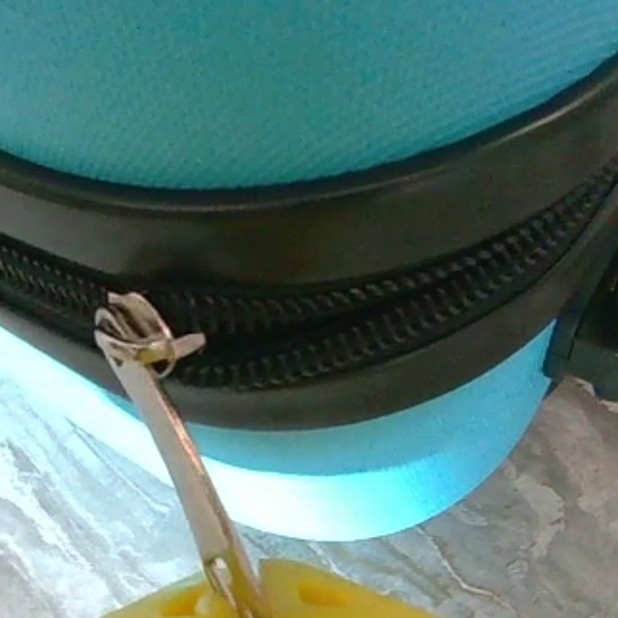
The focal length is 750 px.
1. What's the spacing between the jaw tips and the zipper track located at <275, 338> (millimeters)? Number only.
36
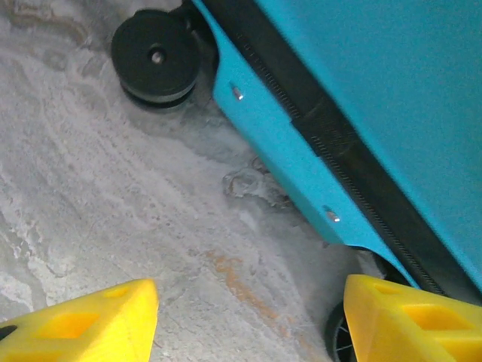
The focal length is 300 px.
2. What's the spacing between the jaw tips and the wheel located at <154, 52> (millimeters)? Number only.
171
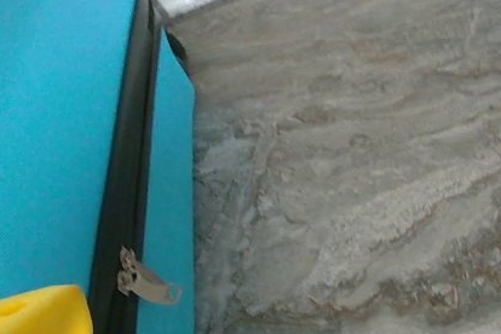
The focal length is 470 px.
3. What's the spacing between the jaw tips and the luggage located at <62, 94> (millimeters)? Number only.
209
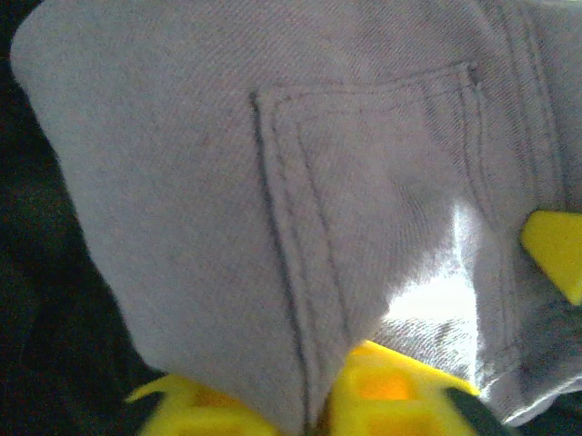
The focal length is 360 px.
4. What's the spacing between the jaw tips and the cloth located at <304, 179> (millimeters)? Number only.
48
